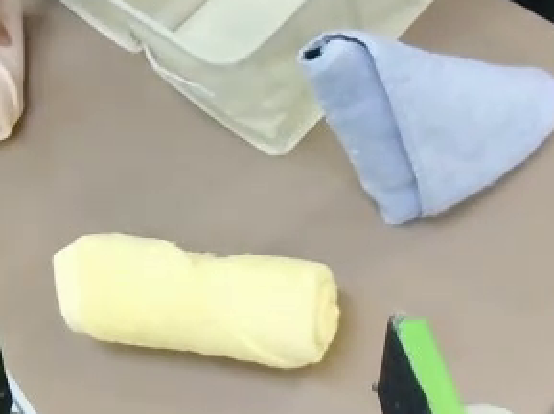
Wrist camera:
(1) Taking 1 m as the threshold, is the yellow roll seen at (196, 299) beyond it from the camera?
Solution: no
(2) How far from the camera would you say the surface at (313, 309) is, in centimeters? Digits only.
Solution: 49
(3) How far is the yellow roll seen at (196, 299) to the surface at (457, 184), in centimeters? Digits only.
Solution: 22
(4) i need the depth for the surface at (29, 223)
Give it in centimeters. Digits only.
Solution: 69
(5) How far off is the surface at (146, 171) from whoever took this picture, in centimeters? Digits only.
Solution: 67
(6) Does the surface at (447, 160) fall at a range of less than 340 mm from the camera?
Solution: no
